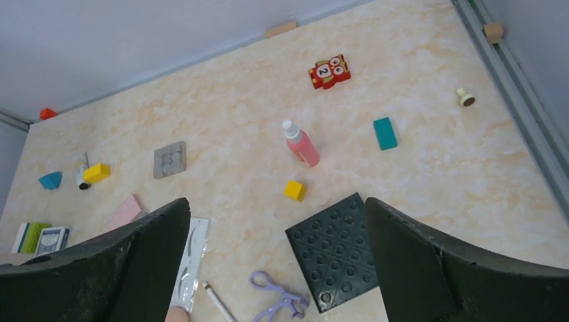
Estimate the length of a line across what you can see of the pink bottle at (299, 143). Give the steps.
Physical span ≈ 3.1 cm
Edges: (291, 150), (308, 137)
Apparent span = sqrt((308 - 291)^2 + (150 - 137)^2) = 21 px
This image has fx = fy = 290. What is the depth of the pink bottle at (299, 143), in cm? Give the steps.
Distance = focal length * physical span / apparent span = 290 * 3.1 / 21 = 42.8 cm
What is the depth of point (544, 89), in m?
0.432
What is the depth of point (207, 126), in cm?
60.6
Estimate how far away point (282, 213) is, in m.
0.479
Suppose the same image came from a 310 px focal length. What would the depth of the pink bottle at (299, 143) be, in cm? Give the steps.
Distance = focal length * physical span / apparent span = 310 * 3.1 / 21 = 45.8 cm
